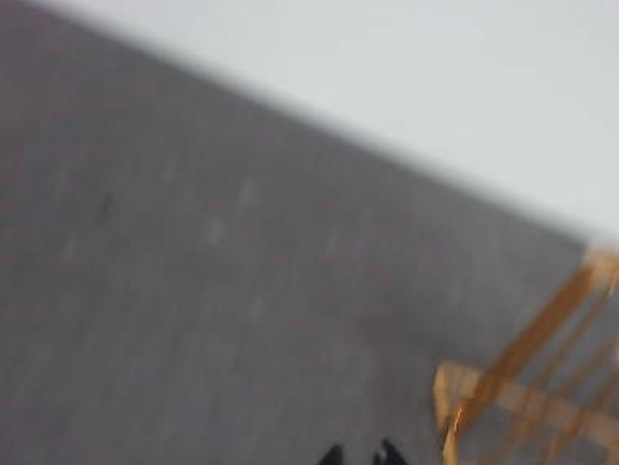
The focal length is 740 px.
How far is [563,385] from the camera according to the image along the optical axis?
1.997 feet

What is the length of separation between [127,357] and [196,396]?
4.7 cm

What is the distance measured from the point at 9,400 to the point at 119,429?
0.056m

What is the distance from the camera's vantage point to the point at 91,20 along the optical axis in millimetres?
775

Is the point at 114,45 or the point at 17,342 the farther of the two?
the point at 114,45

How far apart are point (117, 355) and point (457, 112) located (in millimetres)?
471

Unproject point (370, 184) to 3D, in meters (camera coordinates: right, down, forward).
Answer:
(0.062, -0.048, 0.761)

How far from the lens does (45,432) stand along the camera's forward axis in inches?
15.01

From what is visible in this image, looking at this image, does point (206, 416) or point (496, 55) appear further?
point (496, 55)

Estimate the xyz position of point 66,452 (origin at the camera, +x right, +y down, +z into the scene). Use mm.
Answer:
(-121, 110, 377)

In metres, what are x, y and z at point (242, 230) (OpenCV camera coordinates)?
(-0.053, -0.001, 0.597)

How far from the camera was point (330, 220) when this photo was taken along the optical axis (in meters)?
0.668

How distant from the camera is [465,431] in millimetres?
509

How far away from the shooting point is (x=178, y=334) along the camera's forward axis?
47.6 centimetres

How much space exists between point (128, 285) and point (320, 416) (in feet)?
0.496

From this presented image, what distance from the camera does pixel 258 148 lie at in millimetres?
719

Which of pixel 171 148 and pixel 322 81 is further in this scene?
pixel 322 81

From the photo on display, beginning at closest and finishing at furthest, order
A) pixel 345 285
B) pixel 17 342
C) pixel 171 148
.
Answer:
1. pixel 17 342
2. pixel 345 285
3. pixel 171 148

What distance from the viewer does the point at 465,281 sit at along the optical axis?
0.682 m

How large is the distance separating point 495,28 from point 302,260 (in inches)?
12.41

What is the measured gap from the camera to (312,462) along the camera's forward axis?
43.5 cm

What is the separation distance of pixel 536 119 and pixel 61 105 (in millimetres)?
458

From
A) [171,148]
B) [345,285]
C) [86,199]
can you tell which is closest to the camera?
[86,199]
